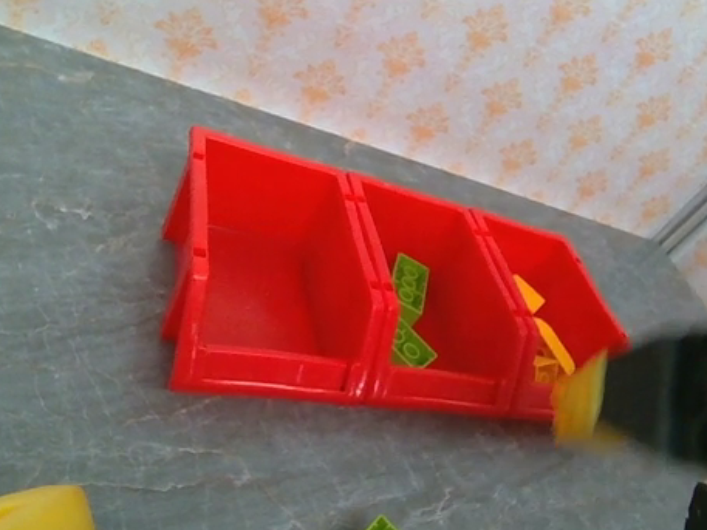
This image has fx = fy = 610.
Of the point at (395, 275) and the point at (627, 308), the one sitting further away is the point at (627, 308).
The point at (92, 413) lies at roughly 13.0 inches from the camera.
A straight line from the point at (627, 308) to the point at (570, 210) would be 8.3 inches long.
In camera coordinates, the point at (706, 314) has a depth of 32.3 inches.
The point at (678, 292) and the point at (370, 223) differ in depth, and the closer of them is the point at (370, 223).
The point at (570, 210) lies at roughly 34.8 inches from the camera.
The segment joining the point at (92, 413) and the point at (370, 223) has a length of 8.5 inches.
